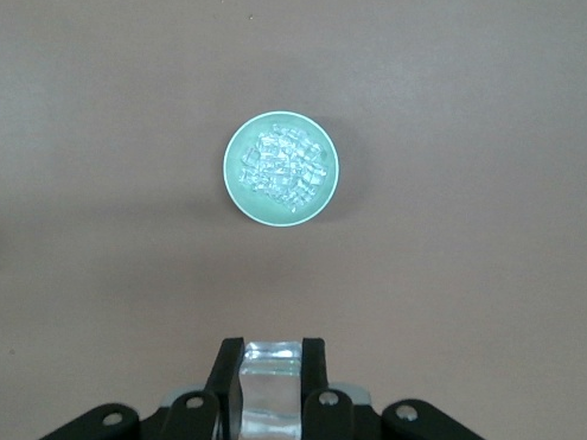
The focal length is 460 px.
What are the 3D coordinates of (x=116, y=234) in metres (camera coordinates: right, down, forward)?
(-0.234, 0.018, 0.614)

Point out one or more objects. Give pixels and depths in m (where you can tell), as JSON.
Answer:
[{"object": "green bowl", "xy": [278, 169], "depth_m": 0.560}, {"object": "clear ice cube", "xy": [270, 390]}]

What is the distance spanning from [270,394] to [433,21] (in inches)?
20.60

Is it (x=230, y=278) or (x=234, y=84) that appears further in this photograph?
(x=230, y=278)

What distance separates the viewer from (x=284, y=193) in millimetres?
566

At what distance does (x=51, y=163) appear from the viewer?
0.600 meters

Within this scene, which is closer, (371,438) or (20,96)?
(371,438)

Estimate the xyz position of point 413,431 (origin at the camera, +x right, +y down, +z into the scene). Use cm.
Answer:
(2.7, 4.7, 10.4)

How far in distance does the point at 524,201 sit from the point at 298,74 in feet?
1.080

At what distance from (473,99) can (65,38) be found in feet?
1.691

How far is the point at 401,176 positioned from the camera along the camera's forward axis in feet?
1.899

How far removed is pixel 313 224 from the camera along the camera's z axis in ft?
1.959

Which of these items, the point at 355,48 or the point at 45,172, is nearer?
the point at 355,48

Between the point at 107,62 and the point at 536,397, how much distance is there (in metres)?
0.722

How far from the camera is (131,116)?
0.583 meters

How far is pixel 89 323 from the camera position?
642 millimetres

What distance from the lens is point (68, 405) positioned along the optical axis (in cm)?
66.9

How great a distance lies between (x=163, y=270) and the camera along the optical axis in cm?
62.1
